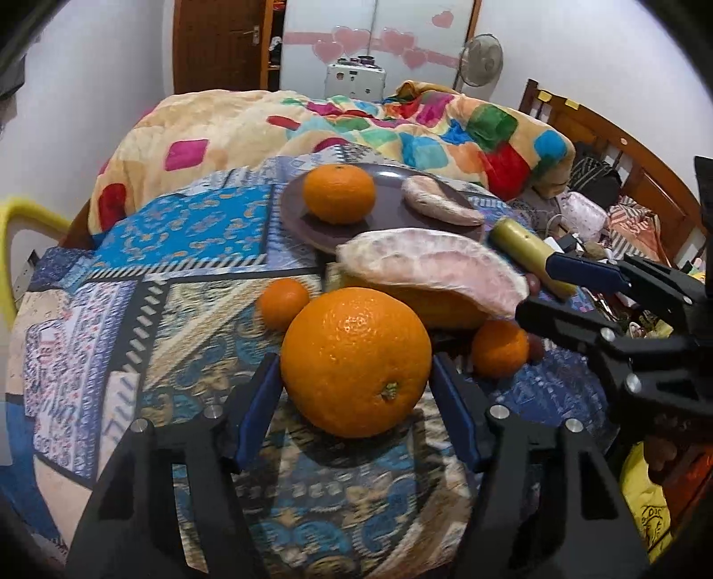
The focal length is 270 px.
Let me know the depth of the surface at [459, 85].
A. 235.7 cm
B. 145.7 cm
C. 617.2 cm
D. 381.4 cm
B
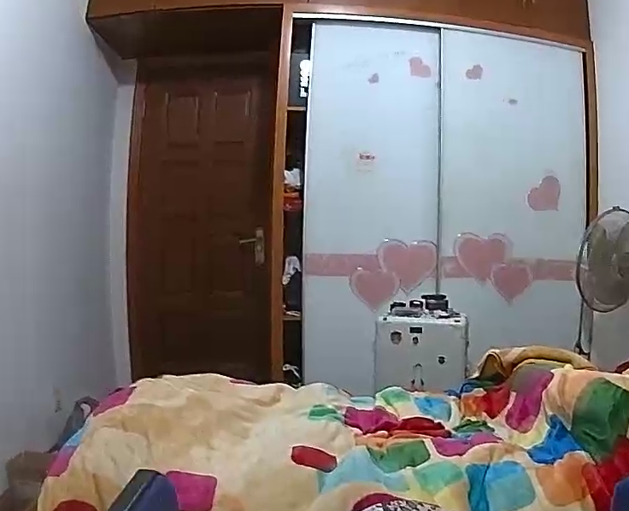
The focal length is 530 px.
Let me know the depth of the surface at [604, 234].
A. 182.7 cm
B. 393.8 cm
A
